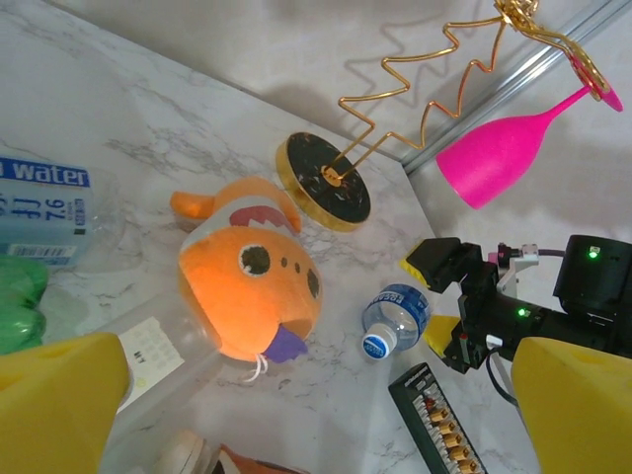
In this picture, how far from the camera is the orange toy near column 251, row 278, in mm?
~250mm
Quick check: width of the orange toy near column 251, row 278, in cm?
~9.5cm
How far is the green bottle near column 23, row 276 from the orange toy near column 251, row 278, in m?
~0.121m
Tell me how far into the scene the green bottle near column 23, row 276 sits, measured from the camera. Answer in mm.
~193mm
